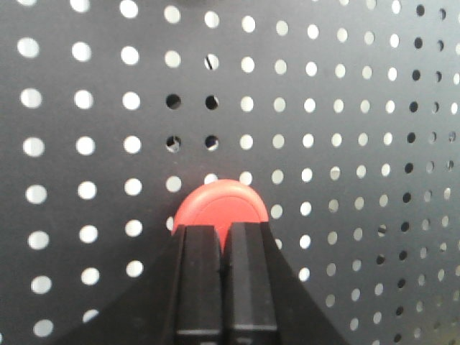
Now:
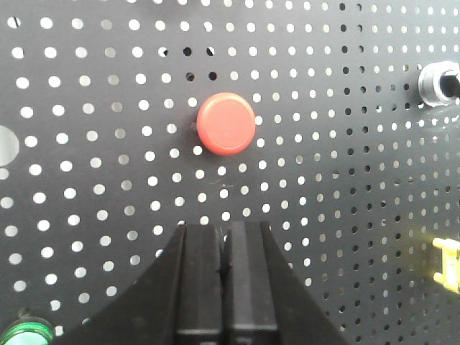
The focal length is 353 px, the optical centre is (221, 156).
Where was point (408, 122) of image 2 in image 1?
out of view
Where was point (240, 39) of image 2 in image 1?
[262, 84]
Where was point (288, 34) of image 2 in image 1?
[336, 80]
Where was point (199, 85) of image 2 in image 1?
[187, 157]
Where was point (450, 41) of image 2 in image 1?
out of view
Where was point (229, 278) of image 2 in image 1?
on the gripper
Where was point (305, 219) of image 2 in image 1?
out of view
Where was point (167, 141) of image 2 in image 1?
[125, 245]
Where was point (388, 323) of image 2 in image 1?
out of view
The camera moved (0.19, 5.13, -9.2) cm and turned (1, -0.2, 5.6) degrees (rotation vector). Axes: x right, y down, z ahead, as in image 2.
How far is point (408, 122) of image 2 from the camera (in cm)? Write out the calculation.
Same point in image 1: out of view, so can't triangulate
Depth ≈ 31.6 cm
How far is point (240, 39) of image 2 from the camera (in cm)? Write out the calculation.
Same point in image 1: (262, 84)
Lens distortion: small
Corrected for the turn = (262, 84) rotated by (-1, 0.2, -5.6) degrees = (256, 87)
Shift in y = 87 - 39 = 48 px
Pixels from centre = 87 - 156 = -69 px
Depth = (focal length * move down - pixels from centre * move ahead) / shift = (353 * 5.13 - (-69) * (-9.2)) / 48 = (1810.89 - 634.8) / 48 = 1176.09 / 48 = 24.5 cm
